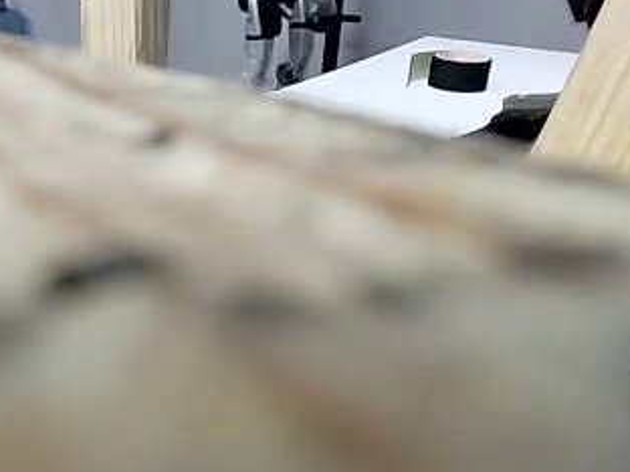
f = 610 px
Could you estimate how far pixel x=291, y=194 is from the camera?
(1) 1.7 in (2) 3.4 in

(2) 3.4 in

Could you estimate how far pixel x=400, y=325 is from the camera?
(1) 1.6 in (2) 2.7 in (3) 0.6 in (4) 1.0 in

(2) 2.7 in

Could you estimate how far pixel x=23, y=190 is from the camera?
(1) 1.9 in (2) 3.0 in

(2) 3.0 in

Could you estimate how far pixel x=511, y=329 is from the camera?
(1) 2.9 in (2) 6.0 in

(1) 2.9 in

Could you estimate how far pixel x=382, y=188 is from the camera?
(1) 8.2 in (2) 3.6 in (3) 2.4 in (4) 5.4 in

(2) 3.6 in

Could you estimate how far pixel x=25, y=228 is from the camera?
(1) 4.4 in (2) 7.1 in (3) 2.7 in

(3) 2.7 in

